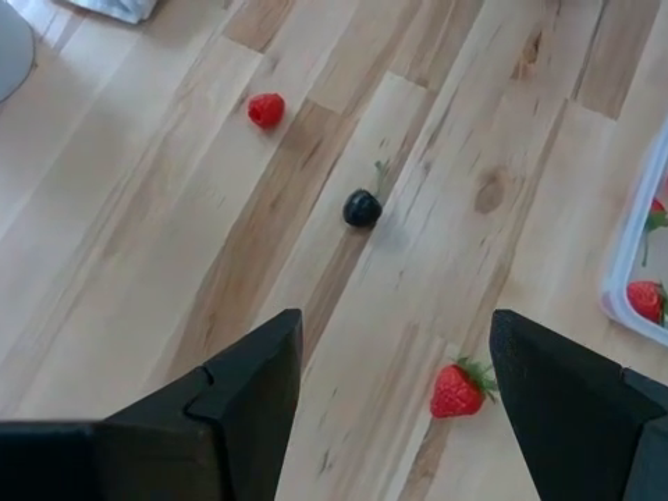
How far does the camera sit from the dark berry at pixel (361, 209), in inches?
The depth is 11.8 inches.
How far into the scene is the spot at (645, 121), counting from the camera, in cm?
I'd say 33.2 centimetres.
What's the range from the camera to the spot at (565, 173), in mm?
324 millimetres, roughly.
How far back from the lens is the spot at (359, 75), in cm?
34.3 centimetres or so.
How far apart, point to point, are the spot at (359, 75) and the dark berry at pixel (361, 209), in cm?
The distance is about 11.4 centimetres.
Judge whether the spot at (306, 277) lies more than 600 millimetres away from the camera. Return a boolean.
false
